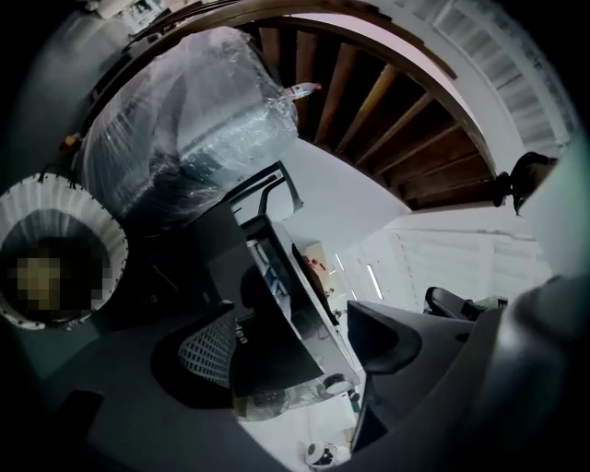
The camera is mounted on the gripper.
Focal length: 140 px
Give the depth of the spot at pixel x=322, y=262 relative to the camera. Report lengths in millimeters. About 1639 mm
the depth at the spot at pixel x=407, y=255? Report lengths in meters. About 2.136 m
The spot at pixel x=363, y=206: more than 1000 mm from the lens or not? Yes
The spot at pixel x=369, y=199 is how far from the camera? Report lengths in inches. About 62.8 in
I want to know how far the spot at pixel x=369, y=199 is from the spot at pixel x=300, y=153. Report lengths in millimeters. About 1026 mm
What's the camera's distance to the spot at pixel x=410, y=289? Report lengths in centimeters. About 229.6 cm
